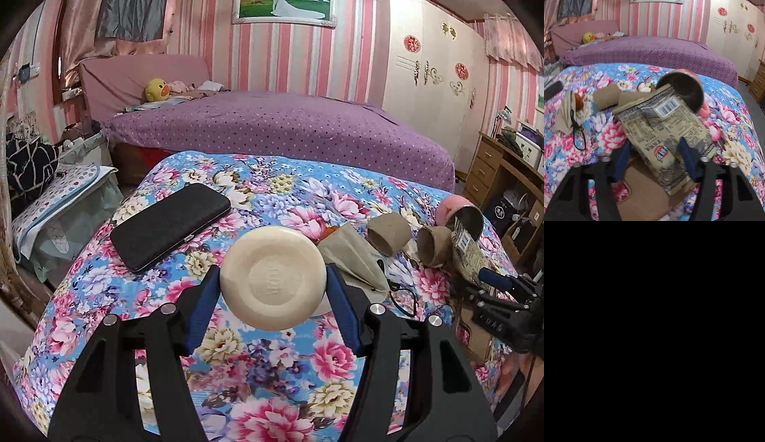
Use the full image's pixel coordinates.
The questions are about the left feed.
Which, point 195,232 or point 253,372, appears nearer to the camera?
point 253,372

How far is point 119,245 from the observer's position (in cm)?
19.1

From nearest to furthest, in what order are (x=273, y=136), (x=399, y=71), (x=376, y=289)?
(x=376, y=289) → (x=273, y=136) → (x=399, y=71)

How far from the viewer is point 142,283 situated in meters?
0.17

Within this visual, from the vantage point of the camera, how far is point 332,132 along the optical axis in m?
0.83

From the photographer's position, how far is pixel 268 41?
2.02m

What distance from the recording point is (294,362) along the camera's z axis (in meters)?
0.13

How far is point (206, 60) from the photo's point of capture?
2.23 meters

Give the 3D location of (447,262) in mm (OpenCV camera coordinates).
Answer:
(224, 59, 193)

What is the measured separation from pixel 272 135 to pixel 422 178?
753mm

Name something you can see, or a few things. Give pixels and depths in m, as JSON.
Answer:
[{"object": "purple bed", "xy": [279, 125], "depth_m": 0.848}, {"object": "beige cloth pouch", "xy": [354, 255], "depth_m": 0.180}, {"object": "black case", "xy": [170, 227], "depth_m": 0.219}, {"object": "round cream soap bar", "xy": [272, 279], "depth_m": 0.103}]

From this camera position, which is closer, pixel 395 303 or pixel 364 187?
pixel 395 303

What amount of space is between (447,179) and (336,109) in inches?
33.21

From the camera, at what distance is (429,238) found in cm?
20.4

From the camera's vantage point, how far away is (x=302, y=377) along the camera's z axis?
122 mm

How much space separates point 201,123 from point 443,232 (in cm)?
98.8

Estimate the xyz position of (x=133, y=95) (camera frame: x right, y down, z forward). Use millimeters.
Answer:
(-1115, -970, 1206)

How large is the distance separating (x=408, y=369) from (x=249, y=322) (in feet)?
0.48
